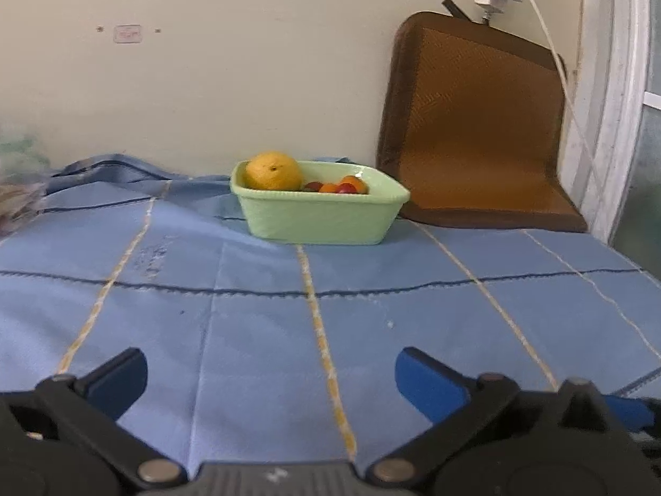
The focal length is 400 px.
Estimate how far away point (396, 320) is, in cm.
26.9
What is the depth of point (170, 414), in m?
0.19
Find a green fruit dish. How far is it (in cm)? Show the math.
Location: (316, 216)
Edges: (239, 200), (402, 205)
Span in pixels = sqrt((402 - 239)^2 + (205 - 200)^2) = 163 px
True span ≈ 15.2 cm
Depth = focal length * true span / span in pixels = 400 * 15.2 / 163 = 37.3 cm
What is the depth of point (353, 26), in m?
0.45
